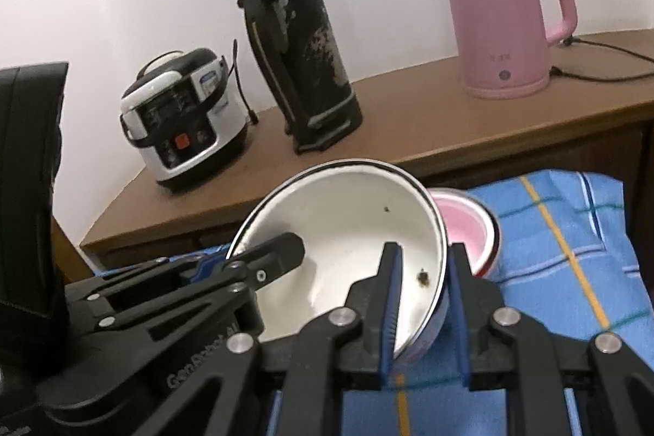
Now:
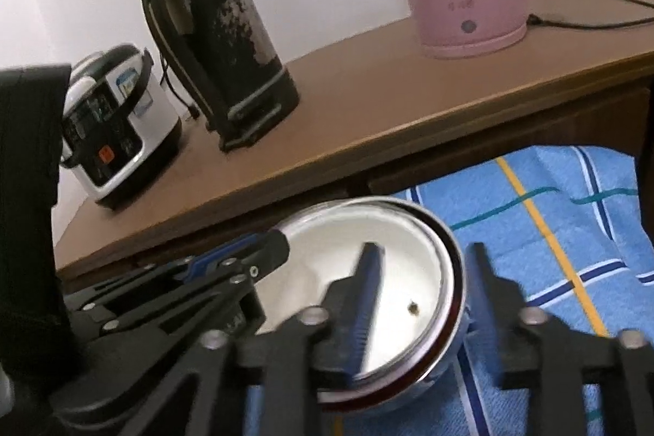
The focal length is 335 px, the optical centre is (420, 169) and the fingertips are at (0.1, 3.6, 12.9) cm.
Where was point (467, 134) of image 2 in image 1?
[498, 158]
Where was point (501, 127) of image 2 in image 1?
[524, 154]
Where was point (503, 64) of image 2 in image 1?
[529, 107]
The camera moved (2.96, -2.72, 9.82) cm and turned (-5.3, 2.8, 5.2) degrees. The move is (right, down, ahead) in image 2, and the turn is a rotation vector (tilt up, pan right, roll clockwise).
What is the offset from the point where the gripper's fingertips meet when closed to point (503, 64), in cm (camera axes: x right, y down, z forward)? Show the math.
Same point in image 1: (529, 107)
Lens distortion: small
With the camera's turn undone = (529, 107) rotated by (5.3, -2.8, -5.2) degrees = (506, 66)
Parallax in x = 506 - 503 = 3 px, too small to triangulate
Estimated depth ≈ 31.9 cm
Right of the camera ≈ 8.4 cm
Down from the camera ≈ -10.6 cm
Offset = (right, down, depth) - fingertips = (8.4, -10.6, 31.9) - (0.1, 3.6, 12.9) = (8.3, -14.2, 19.0) cm
If I closed now, would that point be between the fingertips? no
